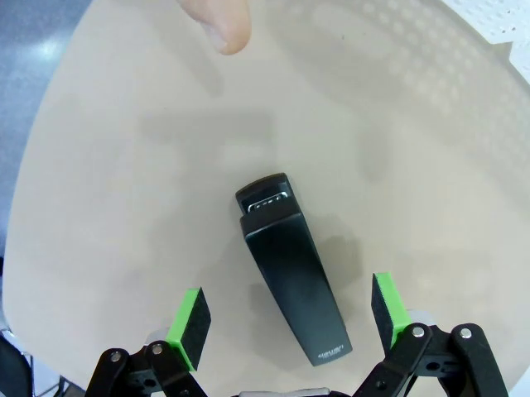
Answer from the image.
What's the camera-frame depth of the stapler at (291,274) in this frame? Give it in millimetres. I'd estimate 134 mm.
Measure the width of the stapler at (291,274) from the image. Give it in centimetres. Probably around 2.6 cm.
